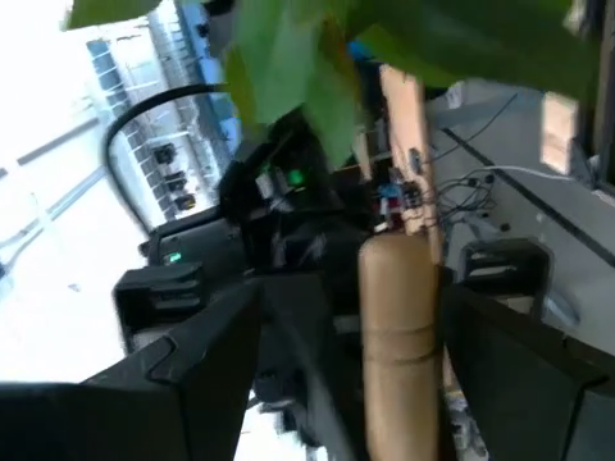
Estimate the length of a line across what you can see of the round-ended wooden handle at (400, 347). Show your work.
Actual span ≈ 1.7 cm
Edges: (363, 347), (434, 347)
Apparent span = 434 − 363 = 71 px
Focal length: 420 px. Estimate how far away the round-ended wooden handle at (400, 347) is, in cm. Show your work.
Depth = focal length × actual span / apparent span = 420 × 1.7 / 71 = 10.1 cm
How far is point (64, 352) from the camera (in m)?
2.64
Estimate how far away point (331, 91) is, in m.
0.09
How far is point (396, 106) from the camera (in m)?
2.15
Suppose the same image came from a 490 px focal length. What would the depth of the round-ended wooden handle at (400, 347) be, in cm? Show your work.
Depth = focal length × actual span / apparent span = 490 × 1.7 / 71 = 11.7 cm
